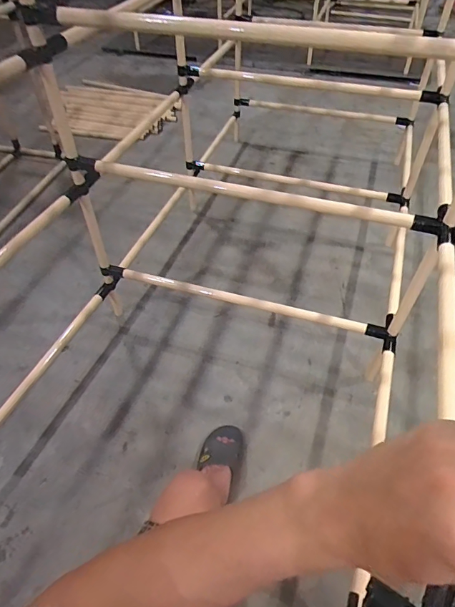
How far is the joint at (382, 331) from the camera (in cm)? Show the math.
Endpoints: (391, 313), (391, 352)
Actual span ≈ 10.1 cm
Span in the image = 352 - 313 = 39 px
Focal length ≈ 410 px
Distance from the camera = focal length × actual span / span in the image = 410 × 10.1 / 39 = 106.2 cm
